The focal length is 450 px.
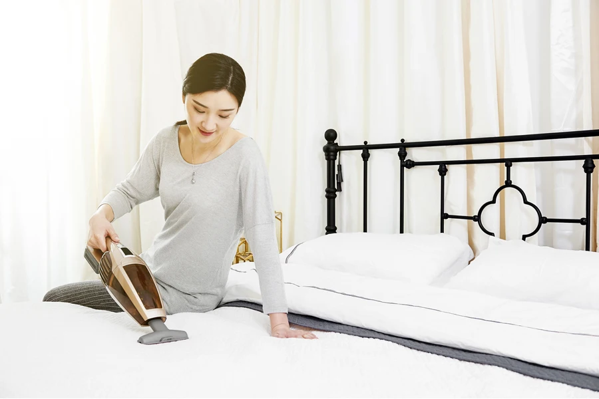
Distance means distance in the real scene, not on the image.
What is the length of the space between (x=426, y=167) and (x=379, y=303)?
1.07m

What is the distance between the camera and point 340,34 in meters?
2.31

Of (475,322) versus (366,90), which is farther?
(366,90)

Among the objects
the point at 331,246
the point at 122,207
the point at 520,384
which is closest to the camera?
the point at 520,384

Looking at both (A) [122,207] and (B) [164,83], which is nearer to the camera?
(A) [122,207]

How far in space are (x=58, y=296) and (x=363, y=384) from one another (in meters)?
1.03

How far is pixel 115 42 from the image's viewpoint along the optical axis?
2.19 m

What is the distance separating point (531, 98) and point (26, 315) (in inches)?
74.3

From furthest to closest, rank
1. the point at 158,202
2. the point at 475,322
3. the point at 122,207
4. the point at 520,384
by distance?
the point at 158,202 > the point at 122,207 > the point at 475,322 > the point at 520,384

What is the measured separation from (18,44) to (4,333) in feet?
4.99

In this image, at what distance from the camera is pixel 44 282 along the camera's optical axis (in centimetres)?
200

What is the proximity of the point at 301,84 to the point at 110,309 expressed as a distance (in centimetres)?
155

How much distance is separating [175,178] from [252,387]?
28.0 inches

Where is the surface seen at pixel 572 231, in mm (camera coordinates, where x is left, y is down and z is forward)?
(-1056, 123, 1753)

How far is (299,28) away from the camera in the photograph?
96.0 inches

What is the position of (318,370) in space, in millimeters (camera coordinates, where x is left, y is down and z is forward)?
(-35, 312, 826)

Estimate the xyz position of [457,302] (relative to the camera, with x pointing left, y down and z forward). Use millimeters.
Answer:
(-404, 263, 1155)

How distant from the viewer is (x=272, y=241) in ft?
3.82

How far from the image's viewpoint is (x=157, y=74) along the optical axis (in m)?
2.29

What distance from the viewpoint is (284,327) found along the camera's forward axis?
1.07m

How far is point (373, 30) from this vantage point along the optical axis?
2211 millimetres

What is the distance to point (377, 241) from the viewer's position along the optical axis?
182cm
